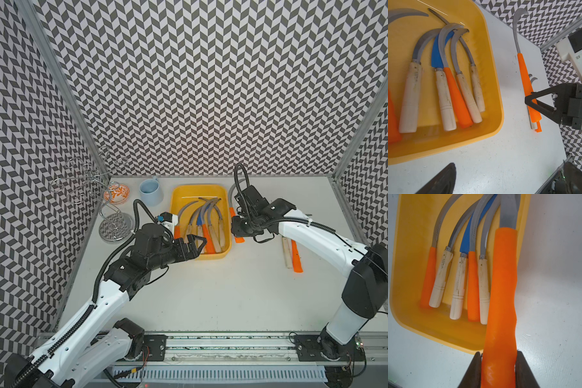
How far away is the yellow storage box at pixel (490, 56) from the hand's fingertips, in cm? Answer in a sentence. From the fingertips, the distance to the yellow storage box at pixel (490, 56) comes to 26.5 centimeters.
